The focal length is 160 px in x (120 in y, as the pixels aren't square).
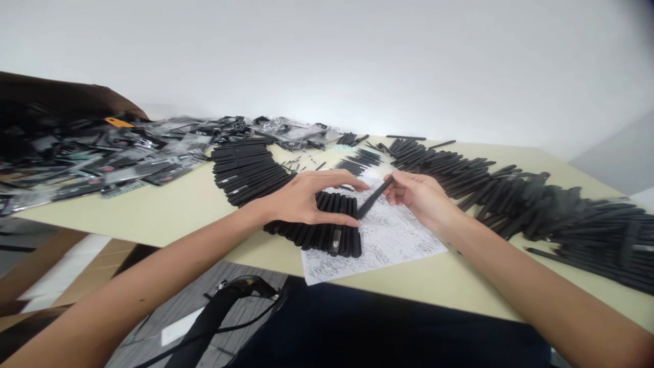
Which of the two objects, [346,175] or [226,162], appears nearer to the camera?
[346,175]

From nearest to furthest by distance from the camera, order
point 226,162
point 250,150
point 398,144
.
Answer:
point 226,162, point 250,150, point 398,144

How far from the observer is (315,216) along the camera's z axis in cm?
20.1

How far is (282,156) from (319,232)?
12.62 inches

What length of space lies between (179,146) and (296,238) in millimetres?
519

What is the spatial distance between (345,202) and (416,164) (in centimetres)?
24.6

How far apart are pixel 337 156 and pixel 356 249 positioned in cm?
32.9

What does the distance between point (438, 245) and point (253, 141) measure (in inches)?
23.65

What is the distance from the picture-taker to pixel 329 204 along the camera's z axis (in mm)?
296

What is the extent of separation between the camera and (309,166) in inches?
16.59

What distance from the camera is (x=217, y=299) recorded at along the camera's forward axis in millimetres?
282

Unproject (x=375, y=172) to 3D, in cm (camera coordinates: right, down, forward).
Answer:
(10.6, -3.1, 40.2)

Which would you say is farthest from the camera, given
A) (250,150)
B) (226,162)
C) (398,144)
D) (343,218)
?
(398,144)

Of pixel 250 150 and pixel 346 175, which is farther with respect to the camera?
pixel 250 150

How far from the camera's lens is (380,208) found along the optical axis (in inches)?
12.14

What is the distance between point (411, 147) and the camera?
0.49m

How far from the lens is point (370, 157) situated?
466mm

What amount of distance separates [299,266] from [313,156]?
35.3 cm

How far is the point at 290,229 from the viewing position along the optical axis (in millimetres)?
248

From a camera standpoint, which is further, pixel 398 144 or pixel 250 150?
pixel 398 144

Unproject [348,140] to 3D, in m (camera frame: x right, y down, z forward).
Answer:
(0.051, -0.189, 0.551)

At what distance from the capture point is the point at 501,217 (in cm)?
28.6

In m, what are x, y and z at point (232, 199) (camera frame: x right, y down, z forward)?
(-0.184, 0.043, 0.295)
